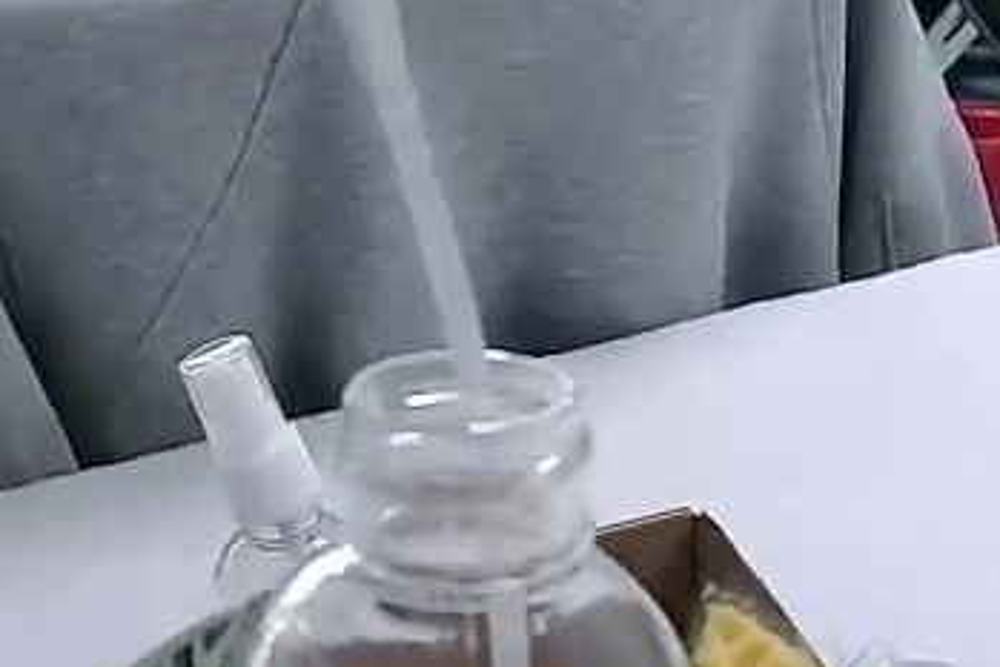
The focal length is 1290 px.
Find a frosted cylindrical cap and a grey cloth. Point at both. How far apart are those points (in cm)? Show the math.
Frosted cylindrical cap: pixel (256, 448), depth ≈ 32.5 cm
Grey cloth: pixel (64, 176), depth ≈ 56.4 cm
Offset in the image plane ≈ 15.3 cm
Depth offset = 56.4 − 32.5 = 23.9 cm
Distance = √(offset in the image plane² + depth offset²) = √(15.3² + 23.9²) = 28.4 cm
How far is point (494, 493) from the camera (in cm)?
10.1
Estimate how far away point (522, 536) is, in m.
0.10
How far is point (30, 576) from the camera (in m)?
0.50
